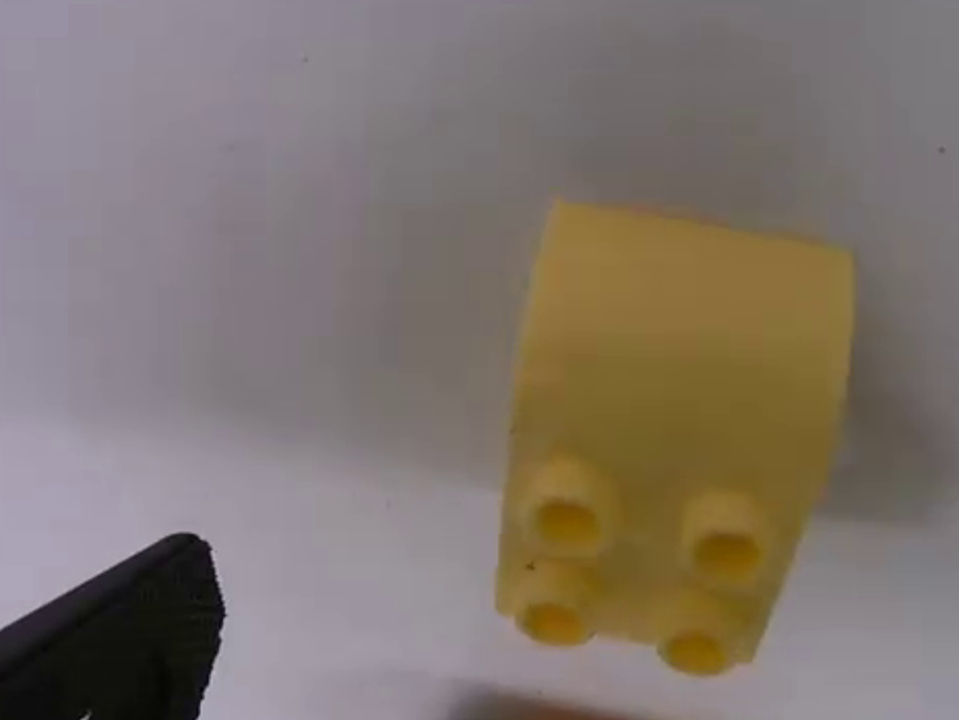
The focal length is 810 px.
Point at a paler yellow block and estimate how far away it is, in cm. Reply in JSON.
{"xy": [687, 346], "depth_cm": 7.7}
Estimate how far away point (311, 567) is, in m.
0.126
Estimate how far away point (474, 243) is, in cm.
9.1
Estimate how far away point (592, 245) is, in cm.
8.4
